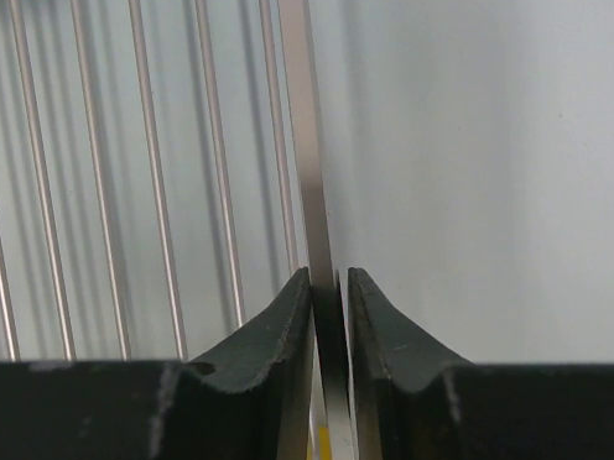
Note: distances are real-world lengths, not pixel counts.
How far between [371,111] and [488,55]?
0.188 feet

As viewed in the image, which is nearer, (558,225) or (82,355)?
(558,225)

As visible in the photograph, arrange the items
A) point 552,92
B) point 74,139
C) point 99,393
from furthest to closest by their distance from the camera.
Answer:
point 74,139 → point 552,92 → point 99,393

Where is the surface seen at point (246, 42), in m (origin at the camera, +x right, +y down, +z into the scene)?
(-0.027, -0.086, 0.221)

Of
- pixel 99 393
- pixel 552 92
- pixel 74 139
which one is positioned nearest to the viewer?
pixel 99 393

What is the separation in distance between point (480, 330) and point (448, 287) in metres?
0.03

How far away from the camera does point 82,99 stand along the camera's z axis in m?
0.23

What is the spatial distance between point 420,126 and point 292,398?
165mm

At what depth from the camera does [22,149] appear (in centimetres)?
23.6

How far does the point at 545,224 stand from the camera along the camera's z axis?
0.21m

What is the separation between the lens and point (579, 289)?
0.21 meters

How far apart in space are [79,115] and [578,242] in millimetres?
237

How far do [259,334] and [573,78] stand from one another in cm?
19.1

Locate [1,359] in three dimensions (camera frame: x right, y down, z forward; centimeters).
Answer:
(-15.3, 6.5, 25.2)

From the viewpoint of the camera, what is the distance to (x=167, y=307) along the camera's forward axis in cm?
23.6

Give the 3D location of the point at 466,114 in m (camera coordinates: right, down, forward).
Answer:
(0.072, -0.052, 0.213)

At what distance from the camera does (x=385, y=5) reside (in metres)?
0.21

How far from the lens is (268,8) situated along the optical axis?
0.714 feet

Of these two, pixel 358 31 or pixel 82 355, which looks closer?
pixel 358 31

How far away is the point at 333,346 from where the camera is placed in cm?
12.8

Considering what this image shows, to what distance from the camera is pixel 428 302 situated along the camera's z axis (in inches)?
8.72

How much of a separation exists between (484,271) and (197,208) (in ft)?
0.45

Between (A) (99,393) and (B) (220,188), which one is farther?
(B) (220,188)
